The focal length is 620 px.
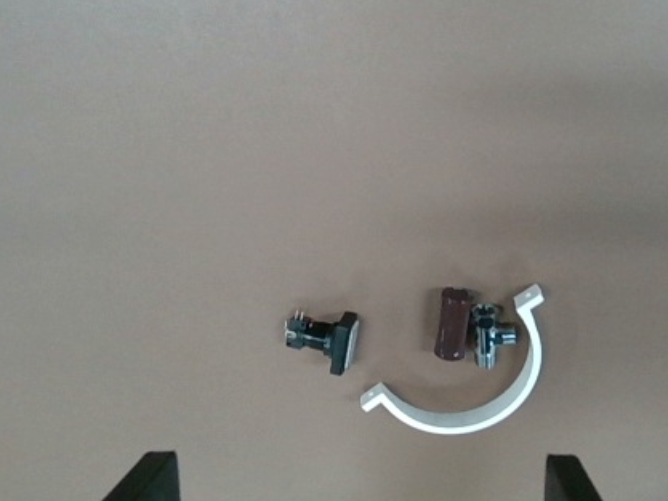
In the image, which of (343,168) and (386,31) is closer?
(386,31)

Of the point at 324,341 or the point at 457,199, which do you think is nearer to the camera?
the point at 457,199

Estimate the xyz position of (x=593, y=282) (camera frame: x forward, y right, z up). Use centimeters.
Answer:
(54.2, 23.5, -2.9)

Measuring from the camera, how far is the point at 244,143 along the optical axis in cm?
53.0

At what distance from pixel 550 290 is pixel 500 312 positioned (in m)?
0.050

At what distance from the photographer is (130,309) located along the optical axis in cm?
59.4

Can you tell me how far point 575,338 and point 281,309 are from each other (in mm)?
276

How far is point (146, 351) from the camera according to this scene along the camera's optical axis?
607 millimetres

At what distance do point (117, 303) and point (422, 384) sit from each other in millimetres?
294

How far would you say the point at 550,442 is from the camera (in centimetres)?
60.4

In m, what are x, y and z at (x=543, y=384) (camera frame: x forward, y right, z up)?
(0.581, 0.203, -0.130)

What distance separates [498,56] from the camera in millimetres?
486

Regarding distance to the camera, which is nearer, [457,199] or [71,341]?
[457,199]

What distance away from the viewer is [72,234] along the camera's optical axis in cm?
57.3

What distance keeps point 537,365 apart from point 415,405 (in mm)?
127

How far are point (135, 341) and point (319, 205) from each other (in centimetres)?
22.3

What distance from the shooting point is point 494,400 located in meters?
0.587

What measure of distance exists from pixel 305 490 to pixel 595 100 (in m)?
0.473

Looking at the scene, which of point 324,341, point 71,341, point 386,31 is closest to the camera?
point 386,31

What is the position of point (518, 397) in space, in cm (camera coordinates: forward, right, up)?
(56.0, 17.1, -13.7)

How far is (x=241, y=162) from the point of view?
0.536 meters

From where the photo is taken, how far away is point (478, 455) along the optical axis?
0.615 m

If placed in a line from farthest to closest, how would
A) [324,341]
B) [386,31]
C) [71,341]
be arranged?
[71,341] → [324,341] → [386,31]
